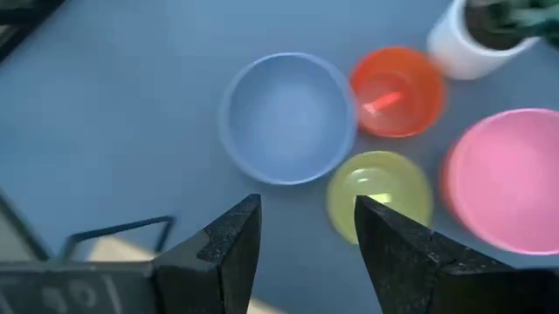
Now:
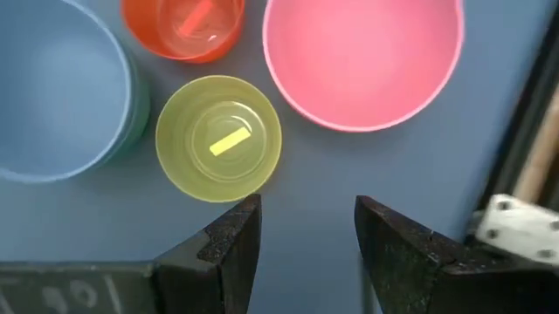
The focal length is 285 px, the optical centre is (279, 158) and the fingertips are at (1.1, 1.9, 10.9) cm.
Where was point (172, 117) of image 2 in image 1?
[347, 168]
